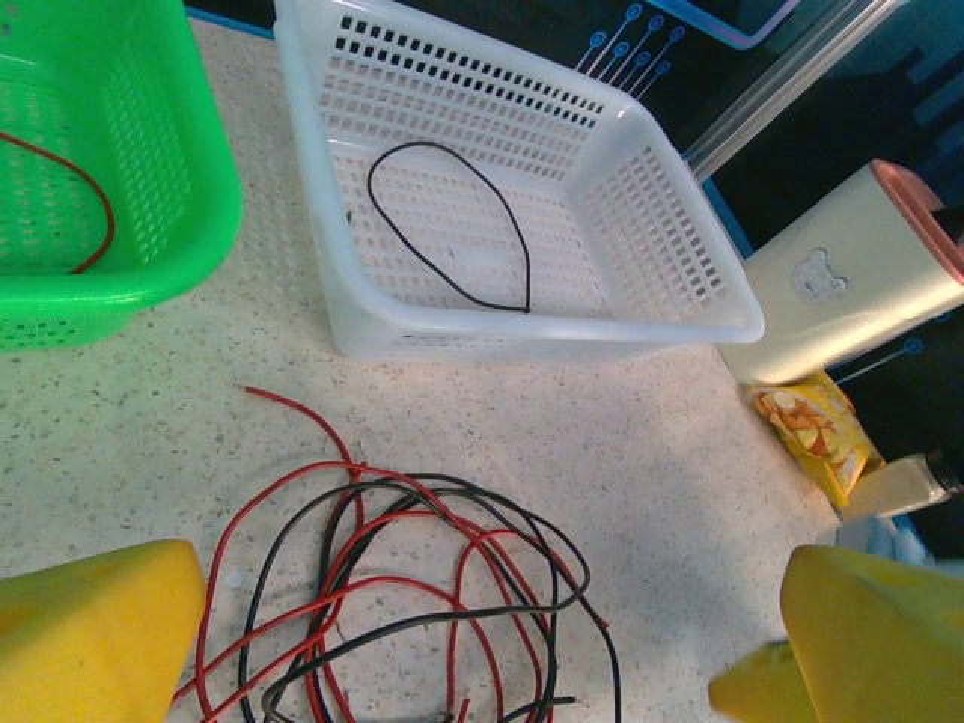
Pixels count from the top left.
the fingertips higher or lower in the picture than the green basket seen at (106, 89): lower
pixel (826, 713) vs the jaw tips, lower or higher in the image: lower
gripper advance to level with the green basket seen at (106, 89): 12.0 in
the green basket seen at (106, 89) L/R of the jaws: left
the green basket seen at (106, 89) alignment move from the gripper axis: left by 9.0 in, up by 2.4 in
